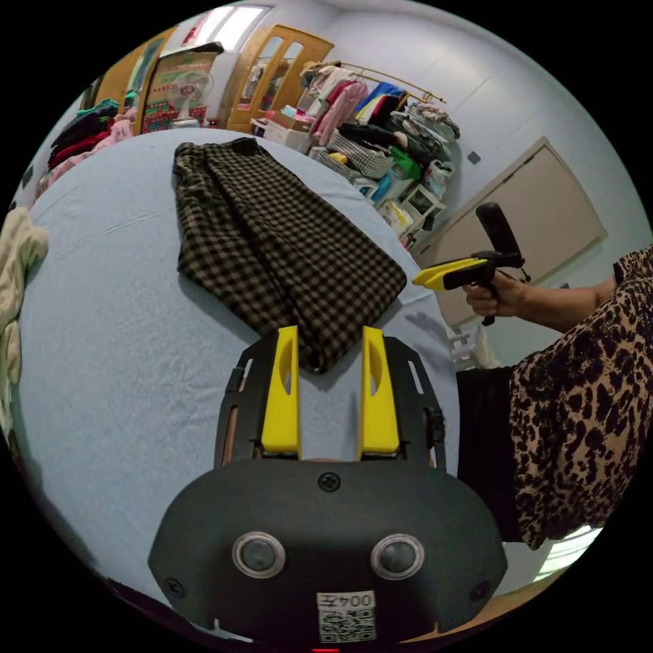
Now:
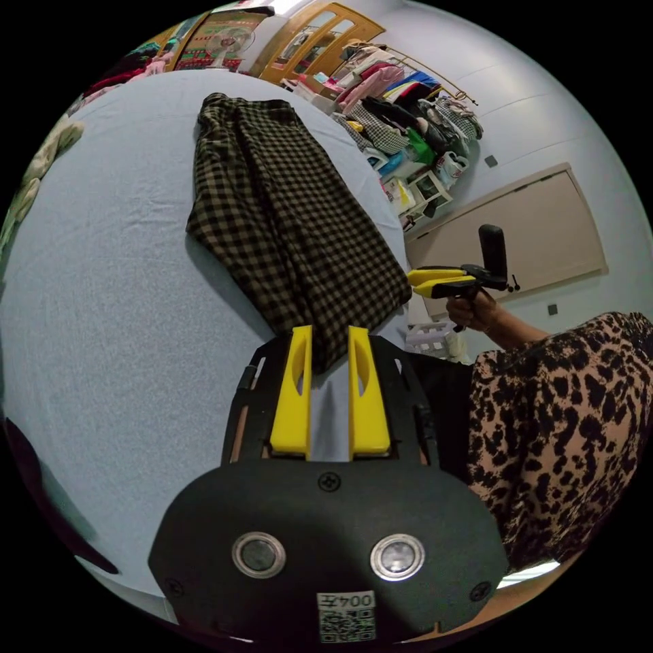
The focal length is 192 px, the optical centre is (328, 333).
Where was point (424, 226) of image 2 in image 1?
[424, 240]
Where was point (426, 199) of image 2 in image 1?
[422, 215]
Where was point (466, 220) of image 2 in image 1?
[465, 224]
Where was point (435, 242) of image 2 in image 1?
[439, 253]
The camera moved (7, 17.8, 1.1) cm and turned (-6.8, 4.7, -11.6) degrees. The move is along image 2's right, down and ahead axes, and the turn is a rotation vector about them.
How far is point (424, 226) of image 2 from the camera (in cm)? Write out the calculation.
Match in image 1: (424, 240)
Lens distortion: too large to triangulate
Estimated depth ≈ 199.5 cm
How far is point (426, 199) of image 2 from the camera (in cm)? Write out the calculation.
Match in image 1: (422, 215)
Lens distortion: too large to triangulate
Estimated depth ≈ 154.4 cm
